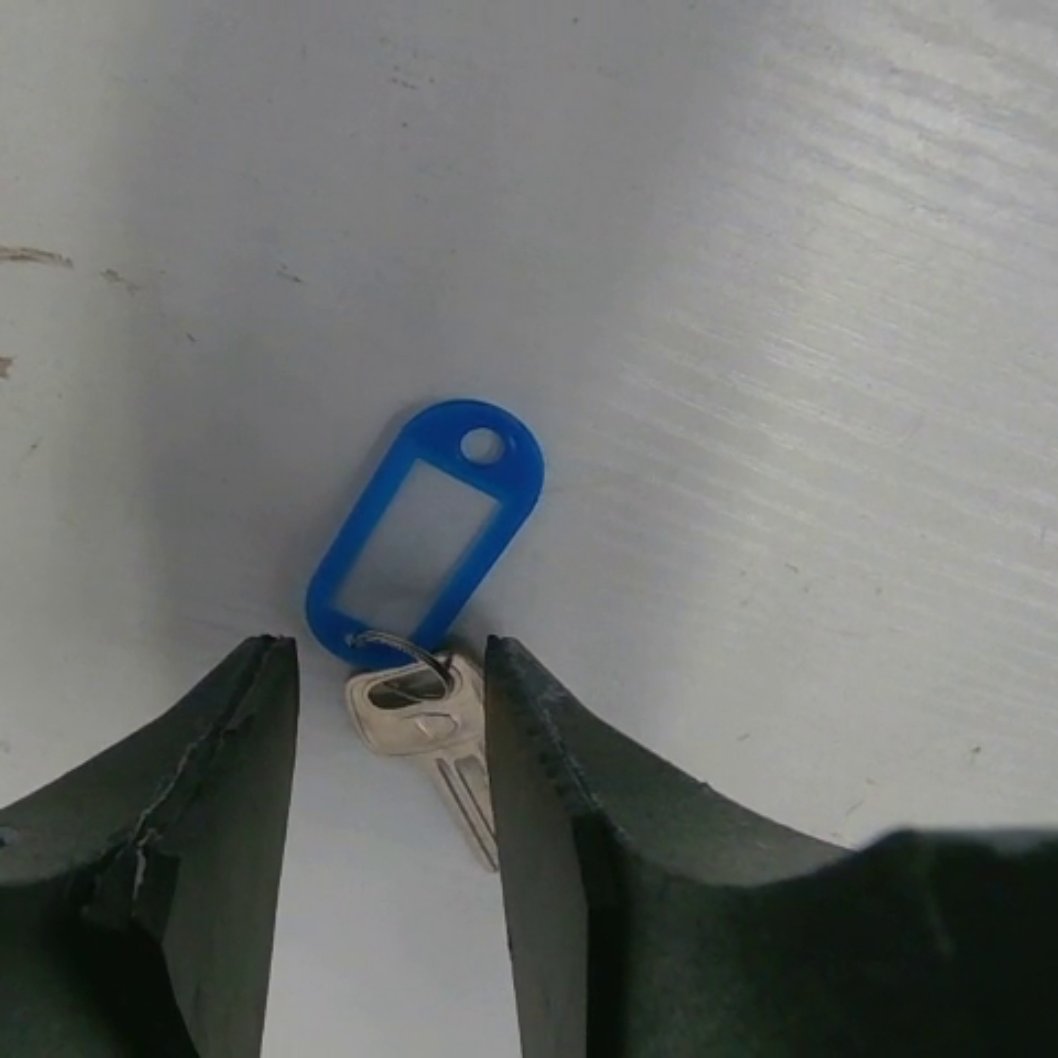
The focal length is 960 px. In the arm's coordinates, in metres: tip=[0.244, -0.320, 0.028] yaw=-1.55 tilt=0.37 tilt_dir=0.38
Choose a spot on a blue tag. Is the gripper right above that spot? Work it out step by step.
Blue tag: at (499, 468)
Where the gripper would land: (393, 637)
Gap right in the picture ~ 0.016 m
Gap up in the picture ~ 0.031 m
Picture right, in the arm's axes = (cos(yaw), sin(yaw)) = (cos(-1.55), sin(-1.55)) = (0.021, -1.000)
Picture up, in the arm's axes = (-sin(yaw), cos(yaw)) = (1.000, 0.021)
Move = gap right * picture right + gap up * picture up = 0.016 * (0.021, -1.000) + 0.031 * (1.000, 0.021) = (0.031, -0.015) m
New position = tip + move = (0.244, -0.320) + (0.031, -0.015) = (0.275, -0.335) m
Length of the move = sqrt(0.031**2 + (-0.015)**2) = 0.034 m
Lined up (within 0.02 m)? 0.034 >= 0.02, so no
